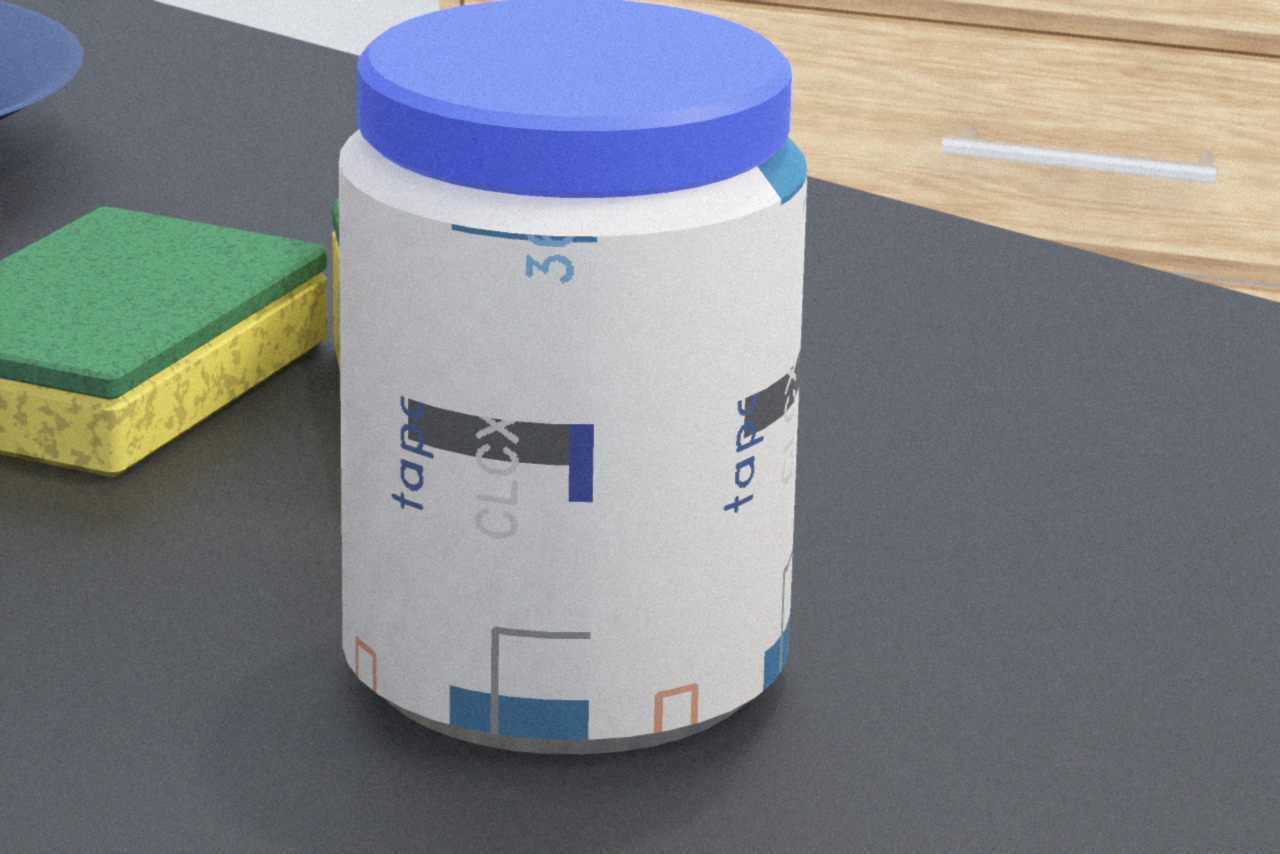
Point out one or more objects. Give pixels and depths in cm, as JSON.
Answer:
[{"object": "sponge", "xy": [144, 332], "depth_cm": 86.4}]

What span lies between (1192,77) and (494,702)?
1.644 m

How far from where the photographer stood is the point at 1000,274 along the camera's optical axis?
982mm

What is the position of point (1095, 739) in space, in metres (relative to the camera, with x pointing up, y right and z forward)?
(-0.059, 0.085, 0.743)

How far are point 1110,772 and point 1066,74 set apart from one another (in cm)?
163.3

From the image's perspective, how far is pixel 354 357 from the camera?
0.725 meters

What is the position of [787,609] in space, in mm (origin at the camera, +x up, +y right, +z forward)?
(-35, 28, 754)

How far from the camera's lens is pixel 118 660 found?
766 millimetres

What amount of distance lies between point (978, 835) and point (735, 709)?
2.30 inches

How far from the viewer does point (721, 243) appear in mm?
699

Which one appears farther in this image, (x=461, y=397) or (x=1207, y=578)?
(x=1207, y=578)

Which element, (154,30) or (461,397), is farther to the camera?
(154,30)

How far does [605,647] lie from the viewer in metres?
0.719

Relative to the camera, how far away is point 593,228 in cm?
69.0

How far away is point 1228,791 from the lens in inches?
28.54

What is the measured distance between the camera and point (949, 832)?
0.708 m

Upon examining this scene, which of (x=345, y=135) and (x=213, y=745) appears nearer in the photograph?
(x=213, y=745)

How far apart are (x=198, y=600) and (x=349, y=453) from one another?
0.073 m
